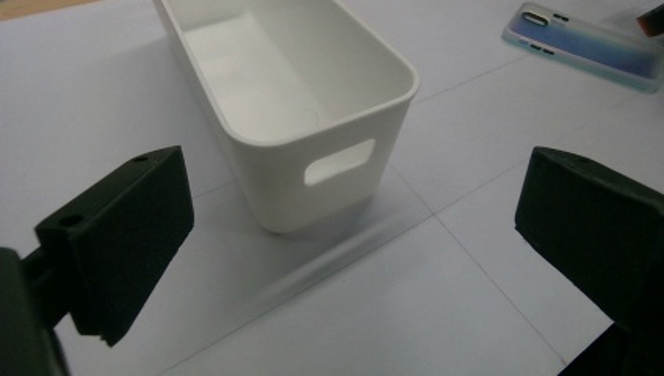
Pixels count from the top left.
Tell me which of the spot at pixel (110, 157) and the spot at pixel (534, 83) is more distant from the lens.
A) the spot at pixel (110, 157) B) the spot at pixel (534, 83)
B
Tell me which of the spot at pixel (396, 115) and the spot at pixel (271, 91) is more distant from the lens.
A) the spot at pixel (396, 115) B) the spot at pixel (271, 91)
B
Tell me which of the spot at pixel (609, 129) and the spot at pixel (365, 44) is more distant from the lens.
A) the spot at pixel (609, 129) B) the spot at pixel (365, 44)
A
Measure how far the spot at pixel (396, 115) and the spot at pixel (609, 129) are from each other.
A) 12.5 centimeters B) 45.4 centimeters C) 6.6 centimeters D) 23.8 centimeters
D
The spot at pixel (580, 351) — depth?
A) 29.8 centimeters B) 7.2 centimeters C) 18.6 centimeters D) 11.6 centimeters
C
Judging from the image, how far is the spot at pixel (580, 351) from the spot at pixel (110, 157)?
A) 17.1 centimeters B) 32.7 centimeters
B
